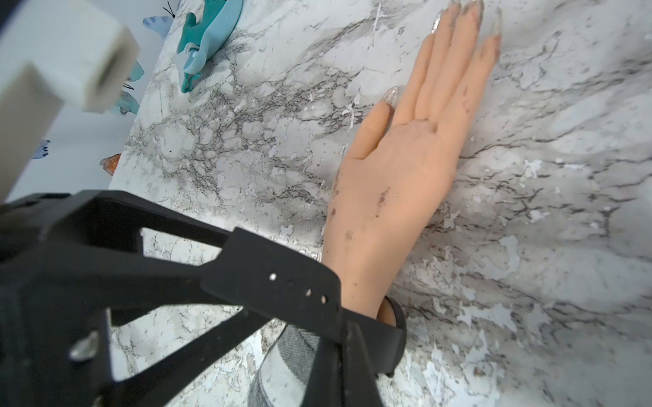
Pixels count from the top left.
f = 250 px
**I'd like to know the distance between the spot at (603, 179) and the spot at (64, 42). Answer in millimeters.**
Roughly 217 mm.

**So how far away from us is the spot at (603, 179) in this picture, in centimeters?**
Roughly 12.1 cm.

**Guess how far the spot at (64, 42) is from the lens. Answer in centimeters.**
Roughly 6.7 cm.

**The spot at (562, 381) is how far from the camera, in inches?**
Roughly 4.5 in.

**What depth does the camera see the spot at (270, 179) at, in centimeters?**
Roughly 25.5 cm.

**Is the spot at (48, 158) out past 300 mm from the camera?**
Yes.

